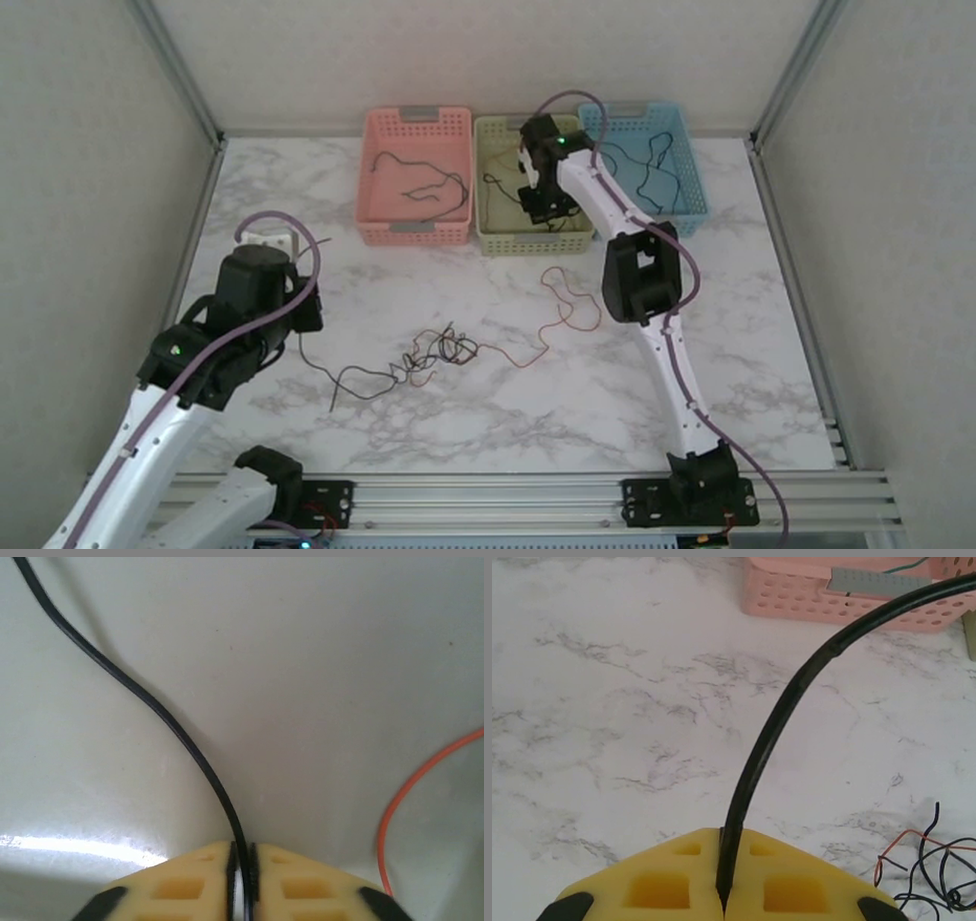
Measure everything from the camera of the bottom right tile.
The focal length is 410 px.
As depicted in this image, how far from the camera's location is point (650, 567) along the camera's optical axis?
0.384 m

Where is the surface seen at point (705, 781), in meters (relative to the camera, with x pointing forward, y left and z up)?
(0.331, 0.023, -0.034)

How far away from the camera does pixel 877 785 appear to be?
1.137 ft

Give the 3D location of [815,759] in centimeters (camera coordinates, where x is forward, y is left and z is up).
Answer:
(34.7, -6.8, -1.6)

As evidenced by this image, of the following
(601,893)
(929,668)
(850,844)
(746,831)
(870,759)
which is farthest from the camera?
(929,668)

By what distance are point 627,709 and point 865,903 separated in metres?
0.303

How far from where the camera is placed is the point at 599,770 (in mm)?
324

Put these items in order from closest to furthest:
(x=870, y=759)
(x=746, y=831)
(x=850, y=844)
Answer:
(x=746, y=831) → (x=850, y=844) → (x=870, y=759)

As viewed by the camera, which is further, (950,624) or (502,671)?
(950,624)

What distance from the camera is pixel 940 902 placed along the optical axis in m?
0.325

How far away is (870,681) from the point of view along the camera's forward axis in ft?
1.229

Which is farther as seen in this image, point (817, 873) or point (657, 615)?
point (657, 615)

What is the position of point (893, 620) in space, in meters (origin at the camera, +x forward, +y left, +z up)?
(0.375, -0.147, 0.109)

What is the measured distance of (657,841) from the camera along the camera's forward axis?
31.4 centimetres

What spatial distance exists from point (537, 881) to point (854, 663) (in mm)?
319

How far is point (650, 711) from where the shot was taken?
34.3 cm

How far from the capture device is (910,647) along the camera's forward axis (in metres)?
0.390

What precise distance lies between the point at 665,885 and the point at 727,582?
0.362 m

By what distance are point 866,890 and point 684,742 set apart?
0.279 metres

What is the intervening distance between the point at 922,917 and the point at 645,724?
265 millimetres

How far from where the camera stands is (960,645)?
397 millimetres

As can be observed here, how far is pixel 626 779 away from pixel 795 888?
27.0 centimetres
